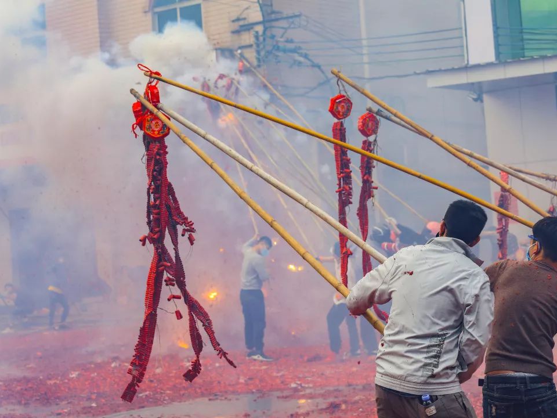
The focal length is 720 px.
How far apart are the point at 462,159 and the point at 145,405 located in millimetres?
5348

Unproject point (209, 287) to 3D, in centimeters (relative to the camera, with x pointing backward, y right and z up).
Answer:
(-1769, -168, -192)

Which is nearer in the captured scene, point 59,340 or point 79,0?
point 59,340

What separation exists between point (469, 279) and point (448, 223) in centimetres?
32

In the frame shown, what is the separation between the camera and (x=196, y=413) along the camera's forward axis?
8.63 metres

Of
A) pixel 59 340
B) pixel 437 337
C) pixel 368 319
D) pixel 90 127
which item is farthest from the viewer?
pixel 90 127

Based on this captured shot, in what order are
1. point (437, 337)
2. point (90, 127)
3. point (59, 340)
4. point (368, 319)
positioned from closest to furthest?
point (437, 337)
point (368, 319)
point (59, 340)
point (90, 127)

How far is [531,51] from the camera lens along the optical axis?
16.5 m

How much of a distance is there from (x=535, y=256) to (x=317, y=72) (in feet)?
53.1

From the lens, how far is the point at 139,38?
1991 centimetres

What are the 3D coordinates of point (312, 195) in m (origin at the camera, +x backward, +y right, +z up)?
(-18.51, 0.87, 0.33)

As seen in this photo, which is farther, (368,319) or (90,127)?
(90,127)

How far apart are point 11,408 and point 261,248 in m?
4.55

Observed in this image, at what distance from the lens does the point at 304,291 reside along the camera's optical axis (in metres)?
17.1

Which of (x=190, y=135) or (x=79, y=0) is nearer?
(x=190, y=135)

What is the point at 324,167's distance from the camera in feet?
63.5

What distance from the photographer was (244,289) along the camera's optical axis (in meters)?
12.0

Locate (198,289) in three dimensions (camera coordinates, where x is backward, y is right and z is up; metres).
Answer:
(-17.61, -1.96, -1.96)

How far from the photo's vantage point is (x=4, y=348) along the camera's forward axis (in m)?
15.1

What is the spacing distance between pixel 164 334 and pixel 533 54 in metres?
10.4

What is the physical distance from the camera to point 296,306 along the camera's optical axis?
54.3ft

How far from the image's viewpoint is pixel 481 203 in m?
4.67

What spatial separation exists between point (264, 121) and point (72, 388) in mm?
9238
